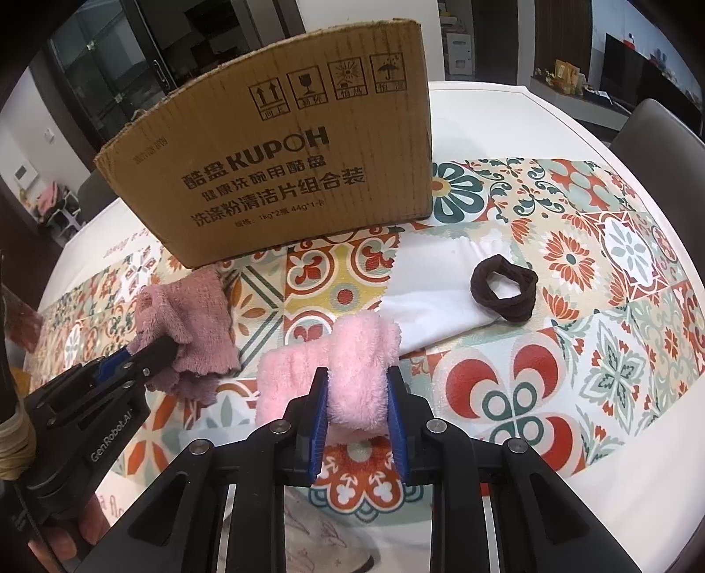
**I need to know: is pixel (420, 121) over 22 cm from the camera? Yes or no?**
no

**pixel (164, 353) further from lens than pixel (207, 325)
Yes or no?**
no

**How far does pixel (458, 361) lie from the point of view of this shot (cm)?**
14.9

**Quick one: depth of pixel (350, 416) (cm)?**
9.5

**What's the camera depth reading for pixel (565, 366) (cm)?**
13.1

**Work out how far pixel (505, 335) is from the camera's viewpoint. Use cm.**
15.0

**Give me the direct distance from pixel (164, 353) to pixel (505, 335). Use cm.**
21.3

